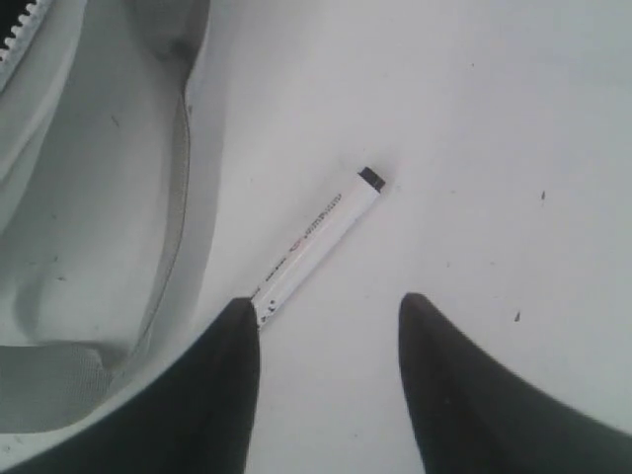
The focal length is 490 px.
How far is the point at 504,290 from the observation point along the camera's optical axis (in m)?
0.225

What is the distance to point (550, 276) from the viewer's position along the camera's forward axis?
0.736 ft

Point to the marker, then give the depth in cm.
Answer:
(316, 242), 21.4 cm

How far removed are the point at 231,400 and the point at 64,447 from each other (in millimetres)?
33

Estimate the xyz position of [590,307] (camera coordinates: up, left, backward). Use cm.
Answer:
(-4.2, -12.6, -22.6)

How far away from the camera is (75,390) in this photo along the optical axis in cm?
23.0

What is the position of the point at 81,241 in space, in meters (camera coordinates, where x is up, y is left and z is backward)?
(-0.011, 0.106, -0.222)

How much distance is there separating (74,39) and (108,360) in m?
0.141

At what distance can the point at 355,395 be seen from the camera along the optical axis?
0.760ft

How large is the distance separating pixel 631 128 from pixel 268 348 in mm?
190

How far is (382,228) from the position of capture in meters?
0.222

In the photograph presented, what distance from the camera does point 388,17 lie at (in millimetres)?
210

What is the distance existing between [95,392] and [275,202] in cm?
12.3

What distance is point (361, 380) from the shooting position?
231 mm

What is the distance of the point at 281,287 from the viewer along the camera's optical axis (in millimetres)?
217
